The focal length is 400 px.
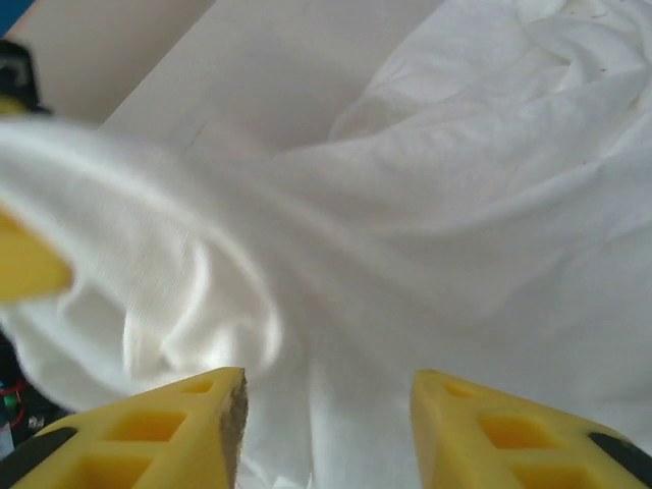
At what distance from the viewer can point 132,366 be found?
0.112 meters

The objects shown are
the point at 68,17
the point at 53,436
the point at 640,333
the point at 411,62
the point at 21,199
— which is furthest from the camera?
the point at 68,17

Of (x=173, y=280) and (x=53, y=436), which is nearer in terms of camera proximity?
(x=53, y=436)

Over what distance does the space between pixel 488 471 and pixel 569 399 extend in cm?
17.1

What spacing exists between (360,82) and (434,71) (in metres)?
0.070

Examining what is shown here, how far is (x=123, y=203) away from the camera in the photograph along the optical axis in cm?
10.2

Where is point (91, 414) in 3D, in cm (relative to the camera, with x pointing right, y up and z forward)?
(-4.0, -2.9, 6.9)

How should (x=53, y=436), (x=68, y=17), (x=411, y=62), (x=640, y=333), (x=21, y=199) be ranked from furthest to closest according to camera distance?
(x=68, y=17) > (x=411, y=62) > (x=640, y=333) > (x=21, y=199) > (x=53, y=436)

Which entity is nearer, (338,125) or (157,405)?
(157,405)

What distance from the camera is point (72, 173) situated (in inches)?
4.00

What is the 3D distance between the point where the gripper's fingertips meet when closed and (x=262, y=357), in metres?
0.025

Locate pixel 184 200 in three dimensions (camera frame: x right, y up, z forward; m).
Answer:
(-0.035, 0.011, 0.101)

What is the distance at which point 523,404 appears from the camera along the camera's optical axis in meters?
0.072

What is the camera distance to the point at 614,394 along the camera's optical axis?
0.616 ft

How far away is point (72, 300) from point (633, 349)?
234 millimetres

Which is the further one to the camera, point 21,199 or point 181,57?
point 181,57

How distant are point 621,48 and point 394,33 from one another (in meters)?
0.184

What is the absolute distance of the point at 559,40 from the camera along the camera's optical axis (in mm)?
290

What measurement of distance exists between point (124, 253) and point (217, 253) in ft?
0.077

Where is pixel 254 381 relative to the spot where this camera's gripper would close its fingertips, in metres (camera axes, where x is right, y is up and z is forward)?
(-0.021, -0.005, 0.018)

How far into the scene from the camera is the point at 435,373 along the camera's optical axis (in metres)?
0.086

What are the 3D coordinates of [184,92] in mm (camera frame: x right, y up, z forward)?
(-174, 191, 499)

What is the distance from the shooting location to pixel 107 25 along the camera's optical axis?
0.562 meters

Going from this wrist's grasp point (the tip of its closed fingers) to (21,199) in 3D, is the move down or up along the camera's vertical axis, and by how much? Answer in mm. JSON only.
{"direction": "up", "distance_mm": 45}

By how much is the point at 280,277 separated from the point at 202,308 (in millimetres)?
23

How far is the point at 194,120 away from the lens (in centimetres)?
46.4

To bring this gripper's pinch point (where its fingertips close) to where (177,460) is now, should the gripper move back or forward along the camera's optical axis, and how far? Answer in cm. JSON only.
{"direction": "back", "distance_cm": 3.7}
